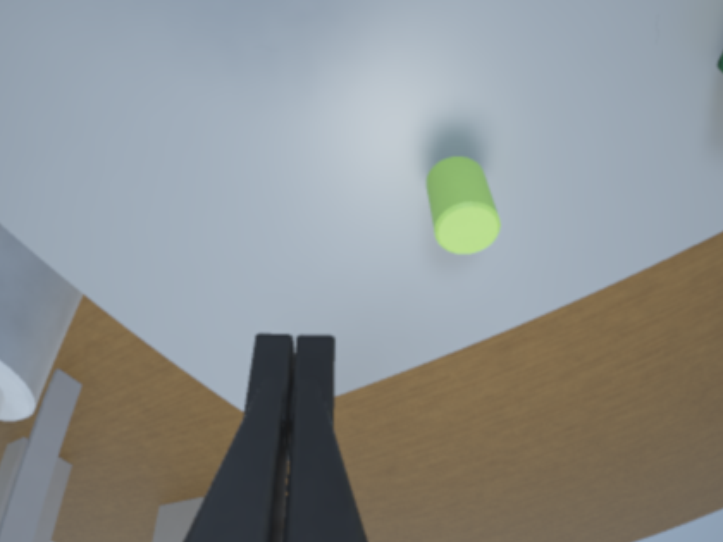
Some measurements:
1. how far is the cylinder off the gripper centerline, left or right in inches?
right: 1.9
2. Determine whether the gripper is lined up with point (x=429, y=2) to a tolerance of 1 in.
No.
3. would 1 in of forward travel leave the gripper short of the cylinder
Yes.
4. Is the gap between the fingertips and point (x=195, y=33) smaller than 2 in?
No.
5. Figure out the distance from the fingertips to point (x=379, y=14). Report lengths in inches. Leave out the unit.
4.2
6. Measured only along the gripper's pointing direction, how far away from the fingertips is point (x=429, y=2) in inches? Leave out the unit.
3.5
